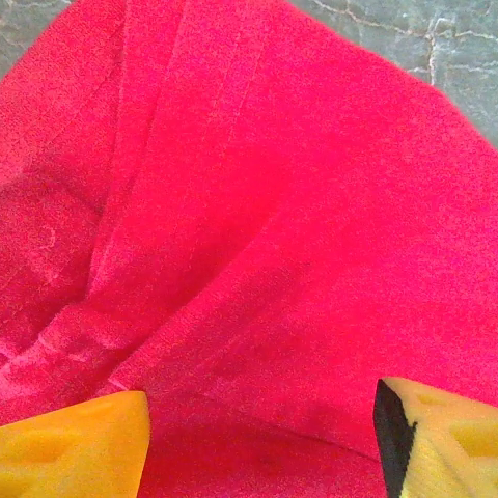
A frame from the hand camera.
If the jaws kept going straight ahead, would they pass within 5 cm of the red cloth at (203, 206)? Return a boolean. true
How much reach is still needed along the approach axis to get level with the red cloth (cm)? Use a full sentence. To be level with the red cloth, the gripper must still advance 4.1 cm.
